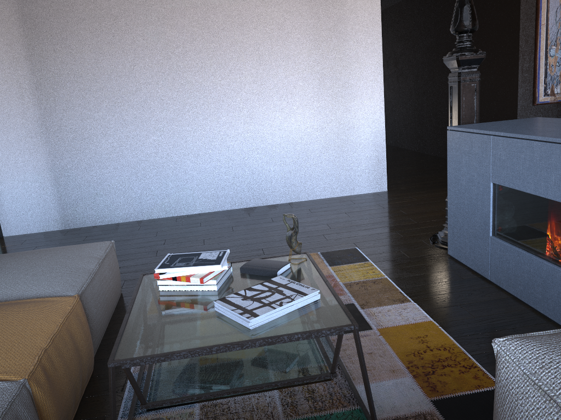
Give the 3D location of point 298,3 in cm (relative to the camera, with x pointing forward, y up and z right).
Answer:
(471, 203, 18)

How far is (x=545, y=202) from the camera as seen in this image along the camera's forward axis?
7.20 feet

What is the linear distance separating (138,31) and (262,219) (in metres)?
2.11

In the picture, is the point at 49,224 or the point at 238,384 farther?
the point at 49,224

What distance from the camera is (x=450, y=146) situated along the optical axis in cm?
297

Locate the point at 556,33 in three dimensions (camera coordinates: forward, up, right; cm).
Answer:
(511, 189, 291)

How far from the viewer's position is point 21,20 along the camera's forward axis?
4.38 metres

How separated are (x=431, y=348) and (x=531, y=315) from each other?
60 cm

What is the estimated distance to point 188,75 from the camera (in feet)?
15.4

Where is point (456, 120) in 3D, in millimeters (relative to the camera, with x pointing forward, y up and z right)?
(3199, 611, 1160)

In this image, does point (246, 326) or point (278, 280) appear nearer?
point (246, 326)

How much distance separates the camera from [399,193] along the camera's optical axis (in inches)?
200

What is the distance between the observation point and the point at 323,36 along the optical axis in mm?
4810

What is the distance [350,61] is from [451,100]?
73.8 inches

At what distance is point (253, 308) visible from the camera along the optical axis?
1623mm

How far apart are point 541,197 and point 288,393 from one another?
1438 millimetres

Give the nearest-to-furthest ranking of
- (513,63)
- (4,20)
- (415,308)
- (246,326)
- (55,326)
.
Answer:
(246,326) < (55,326) < (415,308) < (4,20) < (513,63)

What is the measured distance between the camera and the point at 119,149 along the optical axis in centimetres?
476

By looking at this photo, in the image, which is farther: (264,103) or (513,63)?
(513,63)

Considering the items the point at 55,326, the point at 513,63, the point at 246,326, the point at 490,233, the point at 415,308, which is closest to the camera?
the point at 246,326

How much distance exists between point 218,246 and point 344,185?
6.18ft

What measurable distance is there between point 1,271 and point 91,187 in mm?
2535

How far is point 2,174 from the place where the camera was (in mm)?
4650
